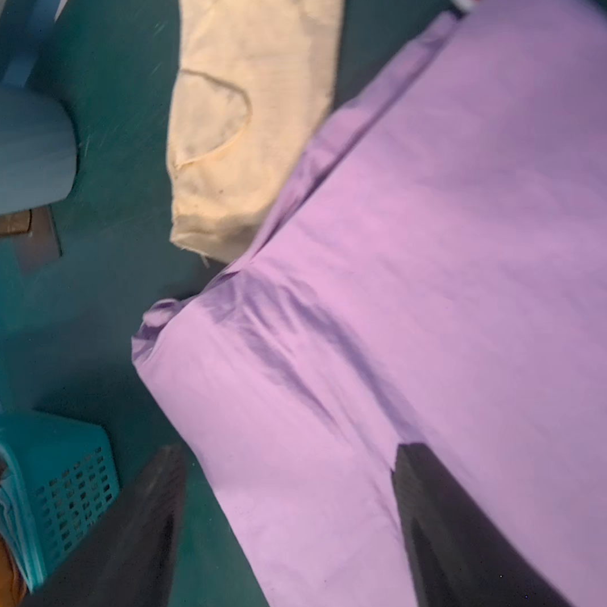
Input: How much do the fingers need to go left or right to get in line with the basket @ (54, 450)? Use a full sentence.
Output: The left/right displacement of the basket @ (54, 450) relative to the tool tip is 23.8 centimeters to the left.
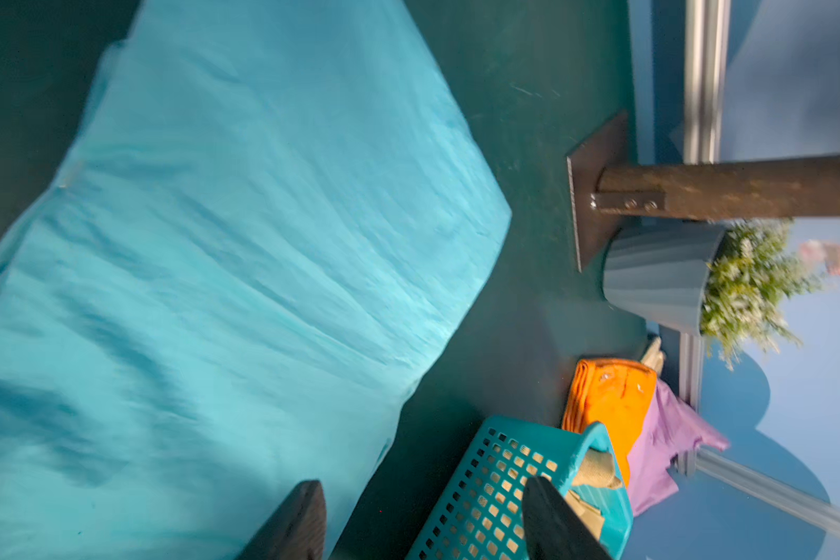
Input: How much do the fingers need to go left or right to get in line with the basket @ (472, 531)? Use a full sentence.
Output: The left/right displacement of the basket @ (472, 531) relative to the tool tip is 3.7 centimeters to the right.
